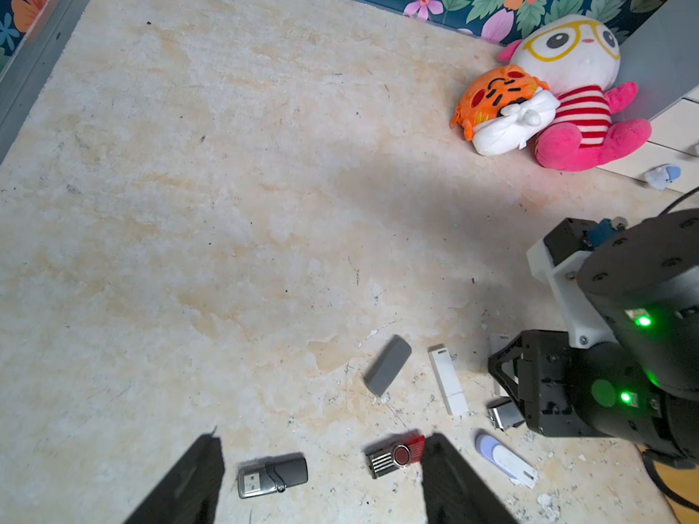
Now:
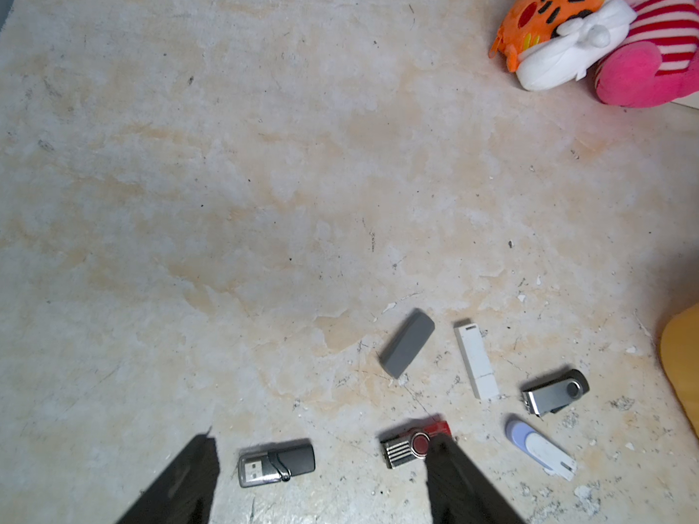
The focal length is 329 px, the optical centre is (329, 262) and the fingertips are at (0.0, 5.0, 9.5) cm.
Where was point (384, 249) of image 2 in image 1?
[367, 283]
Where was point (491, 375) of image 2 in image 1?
[460, 393]
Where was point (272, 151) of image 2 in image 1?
[271, 198]
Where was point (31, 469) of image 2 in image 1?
[41, 483]
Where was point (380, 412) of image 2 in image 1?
[365, 428]
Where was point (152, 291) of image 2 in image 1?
[163, 317]
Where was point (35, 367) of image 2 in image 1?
[51, 387]
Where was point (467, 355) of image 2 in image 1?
[439, 376]
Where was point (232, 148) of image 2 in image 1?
[237, 196]
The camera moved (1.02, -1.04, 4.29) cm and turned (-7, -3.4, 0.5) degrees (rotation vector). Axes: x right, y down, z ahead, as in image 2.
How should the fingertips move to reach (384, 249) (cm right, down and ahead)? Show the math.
Same point in image 1: (367, 283)
Lens distortion: small
Without the rotation = (367, 283) rotated by (7, 3.4, -0.5) degrees = (387, 242)
Disparity in y = 242 - 249 = -7 px, too small to triangulate
Estimated depth ~ 28.5 cm
Right of the camera = (x - centre x) * depth / focal length = (384 - 329) * 28.5 / 329 = 4.8 cm
Down from the camera = (y - centre y) * depth / focal length = (249 - 262) * 28.5 / 329 = -1.1 cm
Offset = (right, down, depth) - fingertips = (4.8, -1.1, 28.5) - (0.0, 5.0, 9.5) = (4.8, -6.1, 19.0) cm
Would the fingertips close on that exact spot? no
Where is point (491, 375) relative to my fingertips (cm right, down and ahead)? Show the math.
Same point in image 1: (460, 393)
Lens distortion: small, but non-square pixels can throw off triangulation
Estimated depth ~ 26.6 cm
Right of the camera ~ 13.1 cm
Down from the camera ~ 8.6 cm
Offset = (right, down, depth) - fingertips = (13.1, 8.6, 26.6) - (0.0, 5.0, 9.5) = (13.1, 3.6, 17.1) cm
Would the fingertips close on that exact spot? no
